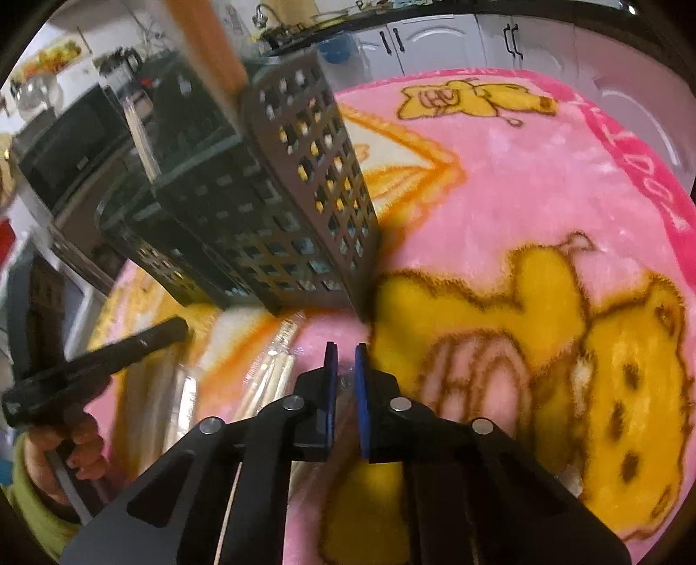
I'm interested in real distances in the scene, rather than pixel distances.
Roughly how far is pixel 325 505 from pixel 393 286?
119mm

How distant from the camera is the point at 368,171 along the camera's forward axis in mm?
218

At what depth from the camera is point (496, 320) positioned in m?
0.11

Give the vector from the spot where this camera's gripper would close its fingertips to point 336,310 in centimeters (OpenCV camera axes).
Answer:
(-0.6, -2.2, 2.1)

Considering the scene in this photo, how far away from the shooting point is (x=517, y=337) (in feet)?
0.34

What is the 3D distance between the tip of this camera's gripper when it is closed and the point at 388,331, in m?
0.03

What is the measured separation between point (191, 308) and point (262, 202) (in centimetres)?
16.5

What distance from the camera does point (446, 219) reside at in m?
0.16

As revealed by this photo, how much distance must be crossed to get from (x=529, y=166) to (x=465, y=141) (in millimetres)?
67

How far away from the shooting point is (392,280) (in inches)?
5.77

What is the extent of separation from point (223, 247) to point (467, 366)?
126 mm

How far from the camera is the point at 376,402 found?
81mm

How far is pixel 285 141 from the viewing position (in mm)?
77

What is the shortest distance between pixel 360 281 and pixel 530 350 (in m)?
0.09

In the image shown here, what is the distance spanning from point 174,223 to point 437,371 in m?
0.15

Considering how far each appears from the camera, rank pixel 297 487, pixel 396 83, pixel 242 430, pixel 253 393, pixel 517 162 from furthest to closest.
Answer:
pixel 396 83 → pixel 517 162 → pixel 253 393 → pixel 297 487 → pixel 242 430

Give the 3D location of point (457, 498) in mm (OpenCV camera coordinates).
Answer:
(25, 47, 41)

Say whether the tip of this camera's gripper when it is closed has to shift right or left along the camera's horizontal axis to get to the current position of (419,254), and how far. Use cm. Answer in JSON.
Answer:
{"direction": "right", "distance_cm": 4.2}

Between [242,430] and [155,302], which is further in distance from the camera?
[155,302]

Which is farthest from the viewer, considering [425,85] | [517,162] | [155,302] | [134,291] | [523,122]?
[425,85]

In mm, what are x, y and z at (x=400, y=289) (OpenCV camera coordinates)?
(30, 2, 141)

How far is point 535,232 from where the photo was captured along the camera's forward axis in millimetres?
126

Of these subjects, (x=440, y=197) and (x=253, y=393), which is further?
(x=440, y=197)

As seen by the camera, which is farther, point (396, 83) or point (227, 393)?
point (396, 83)

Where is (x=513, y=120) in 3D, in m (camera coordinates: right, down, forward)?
(0.174, -0.171, 0.197)

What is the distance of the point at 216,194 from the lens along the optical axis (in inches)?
3.44

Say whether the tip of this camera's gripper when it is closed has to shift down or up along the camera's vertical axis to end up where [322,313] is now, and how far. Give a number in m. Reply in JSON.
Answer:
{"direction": "up", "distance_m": 0.020}
